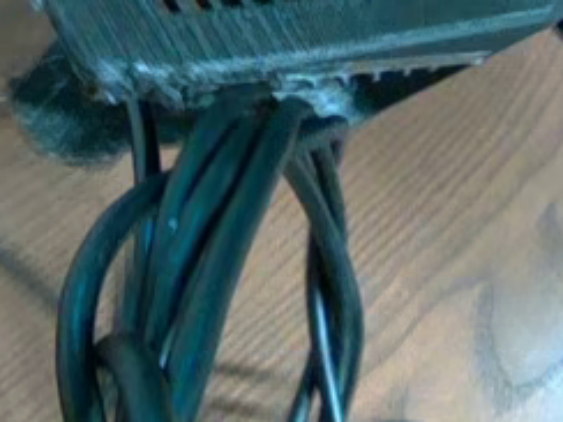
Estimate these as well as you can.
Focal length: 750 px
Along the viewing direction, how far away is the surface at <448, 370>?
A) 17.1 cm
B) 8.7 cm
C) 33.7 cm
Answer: C
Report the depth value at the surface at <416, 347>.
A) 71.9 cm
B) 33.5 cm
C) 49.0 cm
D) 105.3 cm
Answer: B
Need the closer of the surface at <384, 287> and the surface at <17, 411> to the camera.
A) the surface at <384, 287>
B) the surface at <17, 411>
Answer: B
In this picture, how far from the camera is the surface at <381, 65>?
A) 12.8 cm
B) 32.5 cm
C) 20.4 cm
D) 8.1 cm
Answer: A
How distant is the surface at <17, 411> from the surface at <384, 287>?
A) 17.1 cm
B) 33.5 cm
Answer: A
